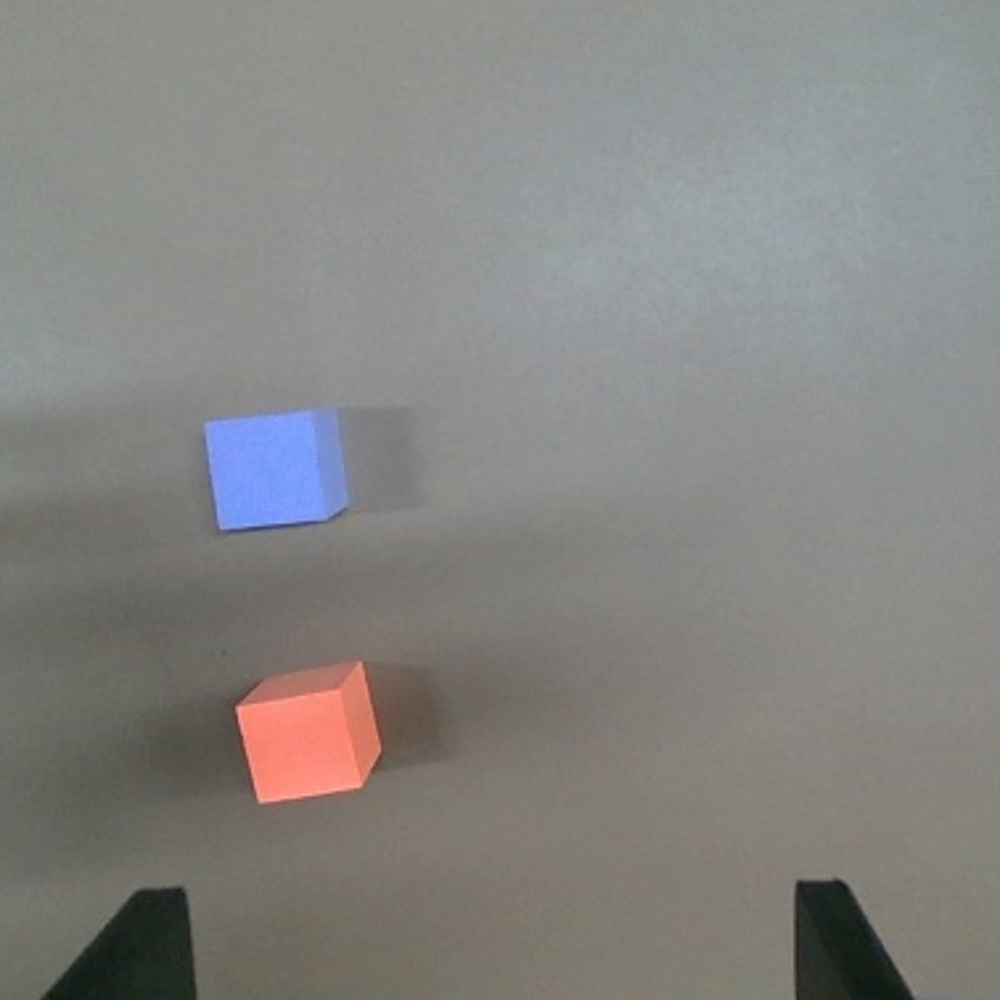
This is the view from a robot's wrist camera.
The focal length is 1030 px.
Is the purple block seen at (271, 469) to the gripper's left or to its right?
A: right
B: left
B
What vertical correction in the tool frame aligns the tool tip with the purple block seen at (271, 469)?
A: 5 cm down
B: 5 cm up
B
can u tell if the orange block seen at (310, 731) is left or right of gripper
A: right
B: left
B
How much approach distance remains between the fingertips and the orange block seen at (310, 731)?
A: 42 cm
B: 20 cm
A
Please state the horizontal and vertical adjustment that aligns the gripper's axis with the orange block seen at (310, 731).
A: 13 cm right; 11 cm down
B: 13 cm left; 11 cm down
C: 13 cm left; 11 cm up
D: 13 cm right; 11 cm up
B
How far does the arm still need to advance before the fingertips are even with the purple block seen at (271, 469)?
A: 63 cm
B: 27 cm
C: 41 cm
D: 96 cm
C
